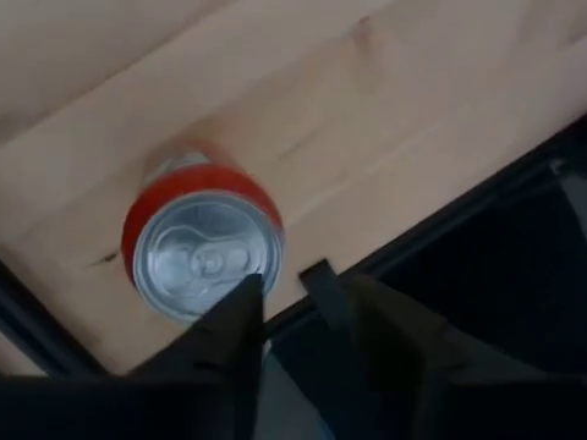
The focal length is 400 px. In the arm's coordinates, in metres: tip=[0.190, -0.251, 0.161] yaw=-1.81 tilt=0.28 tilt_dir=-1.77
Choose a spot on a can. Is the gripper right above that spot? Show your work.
Can: at (203, 227)
Going straight down, the gripper lands at: (260, 240)
Offset right in the image ~ -0.021 m
Offset up in the image ~ 0.007 m
Image right, in the arm's axes = (cos(yaw), sin(yaw)) = (cos(-1.81), sin(-1.81)) = (-0.237, -0.972)
Image up, in the arm's axes = (-sin(yaw), cos(yaw)) = (0.972, -0.237)
Move = offset right * image right + offset up * image up = -0.021 * (-0.237, -0.972) + 0.007 * (0.972, -0.237) = (0.012, 0.019) m
Target = tip + move = (0.190, -0.251) + (0.012, 0.019) = (0.202, -0.232) m
Distance to move = sqrt(0.012**2 + 0.019**2) = 0.022 m
Lined up (within 0.02 m)? 0.022 >= 0.02, so no
